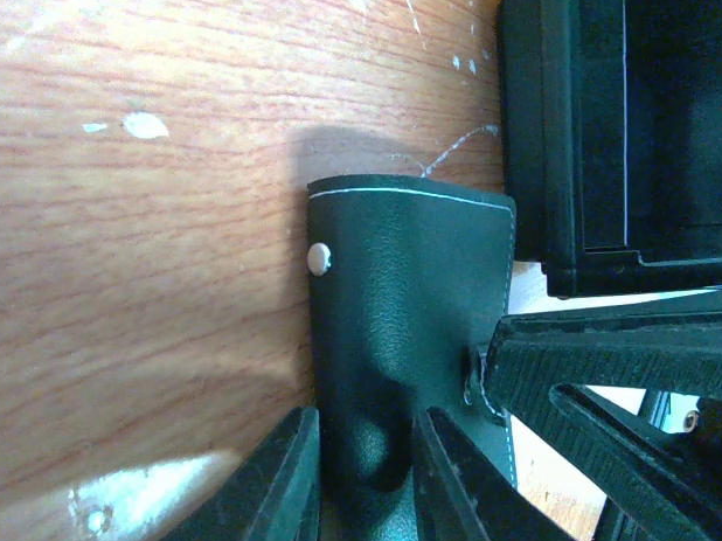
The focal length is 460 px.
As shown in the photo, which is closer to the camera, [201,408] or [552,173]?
[201,408]

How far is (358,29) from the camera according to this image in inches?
3.86

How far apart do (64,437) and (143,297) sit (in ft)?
0.064

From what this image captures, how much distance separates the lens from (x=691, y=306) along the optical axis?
10.1 cm

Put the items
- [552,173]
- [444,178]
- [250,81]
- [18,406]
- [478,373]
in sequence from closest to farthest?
1. [18,406]
2. [250,81]
3. [478,373]
4. [444,178]
5. [552,173]

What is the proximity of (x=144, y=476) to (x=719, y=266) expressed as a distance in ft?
0.520

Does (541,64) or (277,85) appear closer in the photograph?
(277,85)

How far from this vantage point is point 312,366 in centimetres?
9.1

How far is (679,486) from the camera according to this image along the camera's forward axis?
9.2 centimetres

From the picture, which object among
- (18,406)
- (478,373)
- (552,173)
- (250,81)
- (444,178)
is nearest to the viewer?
(18,406)

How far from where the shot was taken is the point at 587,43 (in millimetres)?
139

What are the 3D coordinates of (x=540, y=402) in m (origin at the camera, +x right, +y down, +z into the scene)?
(0.040, 0.029, 0.101)

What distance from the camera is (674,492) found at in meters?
0.091

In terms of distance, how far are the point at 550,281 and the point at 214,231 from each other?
12.4 cm

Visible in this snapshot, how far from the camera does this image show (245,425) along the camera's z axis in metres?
0.078

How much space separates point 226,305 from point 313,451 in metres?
0.032

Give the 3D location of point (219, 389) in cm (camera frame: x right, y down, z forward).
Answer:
(-2.3, 1.9, 7.3)

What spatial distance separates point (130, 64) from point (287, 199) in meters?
0.033

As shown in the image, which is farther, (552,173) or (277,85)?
(552,173)

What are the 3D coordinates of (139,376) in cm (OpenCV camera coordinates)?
(-3.1, 1.5, 6.3)

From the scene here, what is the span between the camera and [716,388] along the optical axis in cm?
8.5

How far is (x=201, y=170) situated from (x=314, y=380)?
4.6 cm

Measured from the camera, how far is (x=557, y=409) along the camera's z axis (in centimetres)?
9.9
